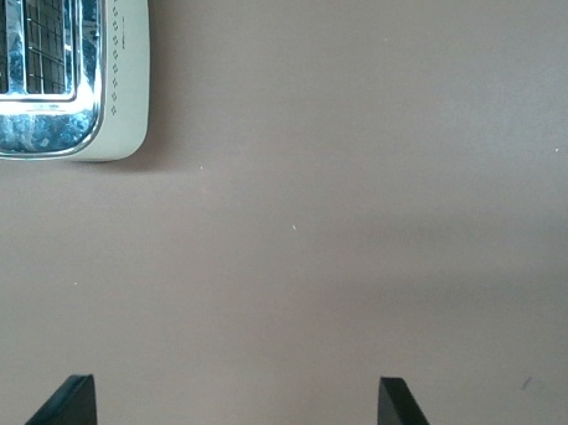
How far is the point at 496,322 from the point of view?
0.631 meters

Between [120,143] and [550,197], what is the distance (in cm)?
52.5

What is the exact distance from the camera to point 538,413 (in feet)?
2.114

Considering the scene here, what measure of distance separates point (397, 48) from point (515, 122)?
0.566 feet

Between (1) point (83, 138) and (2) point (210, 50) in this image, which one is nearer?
(1) point (83, 138)

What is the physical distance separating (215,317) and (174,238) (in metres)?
0.117

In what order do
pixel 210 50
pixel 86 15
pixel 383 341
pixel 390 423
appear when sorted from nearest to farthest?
1. pixel 390 423
2. pixel 86 15
3. pixel 210 50
4. pixel 383 341

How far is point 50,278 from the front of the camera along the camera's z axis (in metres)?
0.619

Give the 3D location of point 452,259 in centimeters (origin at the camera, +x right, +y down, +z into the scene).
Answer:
(21.5, 6.1, 62.2)

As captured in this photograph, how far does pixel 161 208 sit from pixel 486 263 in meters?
0.423

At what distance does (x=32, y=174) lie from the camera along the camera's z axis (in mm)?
606

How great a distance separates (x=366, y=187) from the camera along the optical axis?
2.007 feet

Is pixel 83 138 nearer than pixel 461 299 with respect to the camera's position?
Yes

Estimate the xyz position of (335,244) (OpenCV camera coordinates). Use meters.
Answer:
(0.065, 0.042, 0.618)

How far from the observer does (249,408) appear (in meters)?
0.639

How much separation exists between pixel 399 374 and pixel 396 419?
549 millimetres

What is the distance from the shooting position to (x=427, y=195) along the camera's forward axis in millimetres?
614

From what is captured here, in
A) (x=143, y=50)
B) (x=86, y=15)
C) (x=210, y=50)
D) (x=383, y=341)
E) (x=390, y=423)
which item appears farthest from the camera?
(x=383, y=341)

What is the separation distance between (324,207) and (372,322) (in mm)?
165

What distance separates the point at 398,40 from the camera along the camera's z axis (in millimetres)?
595

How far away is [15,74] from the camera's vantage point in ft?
1.413

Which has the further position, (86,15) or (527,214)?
(527,214)

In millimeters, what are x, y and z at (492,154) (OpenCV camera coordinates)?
(261, -73, 610)
